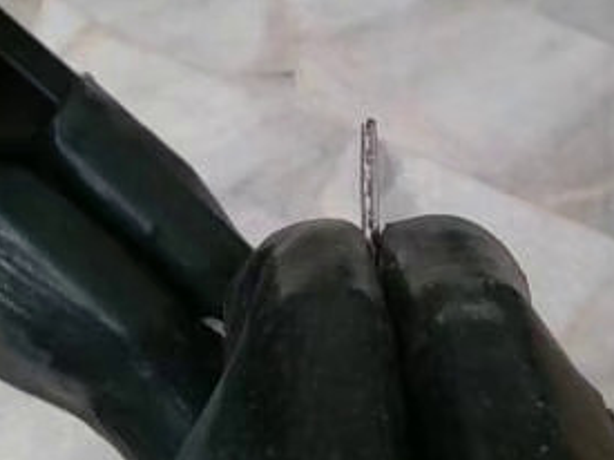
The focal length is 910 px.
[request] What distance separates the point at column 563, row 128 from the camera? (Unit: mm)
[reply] 1037 millimetres.
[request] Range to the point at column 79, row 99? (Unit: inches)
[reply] 5.4 inches.
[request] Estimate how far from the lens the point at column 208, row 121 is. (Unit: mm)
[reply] 1027 millimetres.
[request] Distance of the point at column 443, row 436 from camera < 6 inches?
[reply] Yes.
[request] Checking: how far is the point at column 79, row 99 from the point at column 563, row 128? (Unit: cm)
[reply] 96.6 centimetres.
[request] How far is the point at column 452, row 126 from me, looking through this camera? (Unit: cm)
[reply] 103.3 centimetres.
